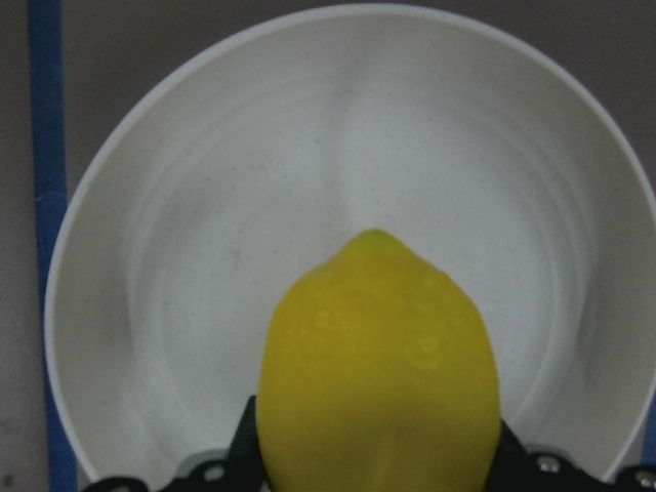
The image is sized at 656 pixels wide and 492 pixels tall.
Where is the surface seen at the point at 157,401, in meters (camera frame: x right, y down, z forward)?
(-0.059, 0.053, 0.164)

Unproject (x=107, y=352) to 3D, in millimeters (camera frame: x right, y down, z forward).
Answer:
(-71, 34, 152)

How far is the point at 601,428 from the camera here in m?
0.169

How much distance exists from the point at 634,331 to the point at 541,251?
0.041m

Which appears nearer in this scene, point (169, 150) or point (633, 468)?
point (633, 468)

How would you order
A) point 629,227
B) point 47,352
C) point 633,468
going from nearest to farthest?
point 633,468
point 47,352
point 629,227

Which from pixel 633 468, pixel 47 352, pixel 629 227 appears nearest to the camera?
pixel 633 468

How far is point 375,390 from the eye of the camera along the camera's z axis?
0.343 ft

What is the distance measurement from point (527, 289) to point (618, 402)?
49 mm

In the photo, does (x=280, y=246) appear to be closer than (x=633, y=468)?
No

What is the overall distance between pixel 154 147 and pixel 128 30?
0.042 metres

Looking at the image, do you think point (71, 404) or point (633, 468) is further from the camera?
point (71, 404)

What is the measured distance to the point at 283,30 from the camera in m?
0.130

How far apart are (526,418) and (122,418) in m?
0.146

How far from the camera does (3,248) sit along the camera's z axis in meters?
0.158

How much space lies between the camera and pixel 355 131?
0.522 feet

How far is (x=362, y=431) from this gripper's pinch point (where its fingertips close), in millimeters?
59

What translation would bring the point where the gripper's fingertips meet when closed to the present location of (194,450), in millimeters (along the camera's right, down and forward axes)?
(-60, 15, 8)

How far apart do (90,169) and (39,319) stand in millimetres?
66

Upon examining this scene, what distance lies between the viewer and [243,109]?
15.0cm

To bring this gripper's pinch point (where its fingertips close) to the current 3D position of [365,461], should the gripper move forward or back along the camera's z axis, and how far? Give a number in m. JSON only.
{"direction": "back", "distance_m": 0.056}

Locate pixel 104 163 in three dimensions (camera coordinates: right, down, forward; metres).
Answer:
(-0.062, -0.022, 0.130)

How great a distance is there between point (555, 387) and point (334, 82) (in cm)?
13.8

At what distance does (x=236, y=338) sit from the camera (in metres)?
0.167

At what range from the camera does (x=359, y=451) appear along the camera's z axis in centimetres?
10.4

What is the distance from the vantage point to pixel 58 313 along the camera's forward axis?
136 millimetres

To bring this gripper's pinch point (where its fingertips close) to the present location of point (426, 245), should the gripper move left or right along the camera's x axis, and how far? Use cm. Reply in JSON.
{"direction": "right", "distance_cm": 2.3}
